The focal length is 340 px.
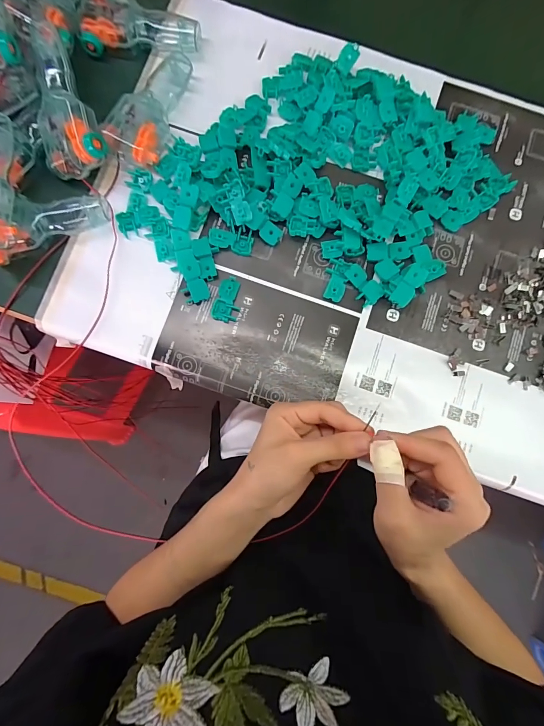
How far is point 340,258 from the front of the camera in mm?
346

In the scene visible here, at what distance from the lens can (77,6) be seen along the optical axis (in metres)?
0.35

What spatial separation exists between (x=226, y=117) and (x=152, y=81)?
0.08 m

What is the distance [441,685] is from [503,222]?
397 mm

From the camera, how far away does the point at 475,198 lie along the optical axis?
35.5cm

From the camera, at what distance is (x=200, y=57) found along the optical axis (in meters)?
0.37

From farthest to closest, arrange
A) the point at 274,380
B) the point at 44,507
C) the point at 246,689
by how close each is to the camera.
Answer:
the point at 44,507, the point at 274,380, the point at 246,689

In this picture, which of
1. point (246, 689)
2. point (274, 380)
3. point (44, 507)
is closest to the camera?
point (246, 689)

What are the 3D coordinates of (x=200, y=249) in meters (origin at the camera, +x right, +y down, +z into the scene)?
(-0.071, -0.113, 0.341)

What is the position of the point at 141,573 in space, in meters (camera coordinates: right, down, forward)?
(-0.117, 0.188, 0.305)

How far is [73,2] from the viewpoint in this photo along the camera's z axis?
343mm

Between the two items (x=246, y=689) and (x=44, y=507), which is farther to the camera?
(x=44, y=507)

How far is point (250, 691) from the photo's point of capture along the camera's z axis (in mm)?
190

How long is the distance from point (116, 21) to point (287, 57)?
0.585 feet

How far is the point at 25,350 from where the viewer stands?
499mm

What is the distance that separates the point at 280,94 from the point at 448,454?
0.38m

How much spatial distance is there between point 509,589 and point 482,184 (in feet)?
3.94

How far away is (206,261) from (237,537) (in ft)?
0.83

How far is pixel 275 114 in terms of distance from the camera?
0.36 meters

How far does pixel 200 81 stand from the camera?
0.37 metres

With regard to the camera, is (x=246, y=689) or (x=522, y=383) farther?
(x=522, y=383)

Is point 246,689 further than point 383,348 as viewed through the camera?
No

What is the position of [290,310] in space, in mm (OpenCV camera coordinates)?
(19, -53, 343)
